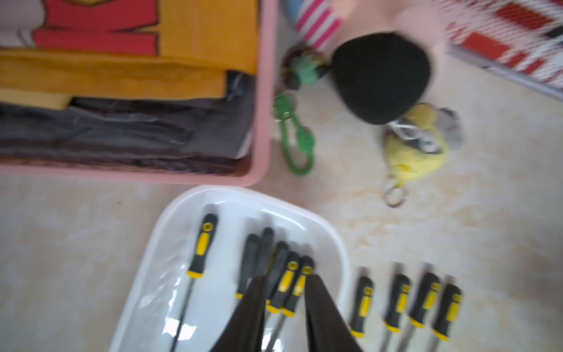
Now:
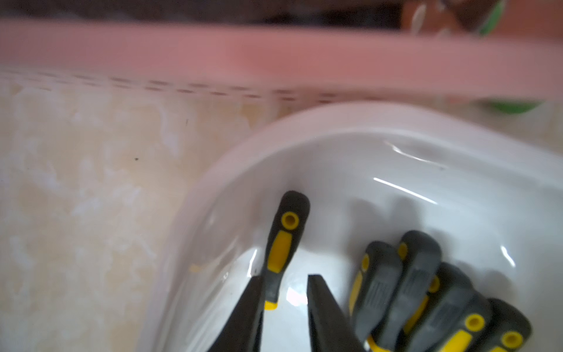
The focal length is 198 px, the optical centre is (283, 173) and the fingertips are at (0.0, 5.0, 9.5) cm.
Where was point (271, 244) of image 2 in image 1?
[198, 240]
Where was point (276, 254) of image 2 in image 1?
[201, 245]
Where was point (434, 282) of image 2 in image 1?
[276, 249]
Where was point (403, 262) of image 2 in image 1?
[259, 241]
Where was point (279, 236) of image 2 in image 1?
[202, 235]
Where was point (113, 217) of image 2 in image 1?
[97, 239]
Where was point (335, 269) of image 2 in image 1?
[235, 251]
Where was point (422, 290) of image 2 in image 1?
[268, 252]
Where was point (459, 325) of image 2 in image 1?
[286, 267]
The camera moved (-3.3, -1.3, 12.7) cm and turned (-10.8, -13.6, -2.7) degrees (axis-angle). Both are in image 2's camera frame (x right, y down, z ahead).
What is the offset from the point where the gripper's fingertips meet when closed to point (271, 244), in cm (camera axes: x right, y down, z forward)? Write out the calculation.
Same point in image 1: (198, 240)
Lens distortion: small
Without the rotation = (198, 240) rotated by (10.8, 13.6, 2.7) degrees = (250, 195)
Disparity in y = 195 - 244 = -49 px
Pixels from centre = 195 - 173 = 22 px
Depth = (focal length × move down - pixels from centre × move ahead) / disparity = (198 × (-1.3) - 22 × 12.7) / (-49) = (-257.4 - 279.4) / (-49) = -536.8 / (-49) = 11.0 cm
Right of the camera ≈ -0.7 cm
Down from the camera ≈ 3.6 cm
From the fingertips = (right, down, depth) - fingertips = (-0.7, 3.6, 11.0) - (0.0, 5.0, 9.5) = (-0.7, -1.4, 1.5) cm
Is that point where the fingertips would close? no
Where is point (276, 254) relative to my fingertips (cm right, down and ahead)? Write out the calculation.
Same point in image 1: (201, 245)
Lens distortion: small
Without the rotation = (201, 245) rotated by (10.8, 13.6, 2.7) degrees = (252, 199)
Disparity in y = 199 - 254 = -55 px
Pixels from centre = 199 - 173 = 26 px
Depth = (focal length × move down - pixels from centre × move ahead) / disparity = (198 × (-1.3) - 26 × 12.7) / (-55) = (-257.4 - 330.2) / (-55) = -587.6 / (-55) = 10.7 cm
Right of the camera ≈ -0.4 cm
Down from the camera ≈ 4.1 cm
From the fingertips = (right, down, depth) - fingertips = (-0.4, 4.1, 10.7) - (0.0, 5.0, 9.5) = (-0.4, -0.9, 1.2) cm
Is that point where the fingertips would close? maybe
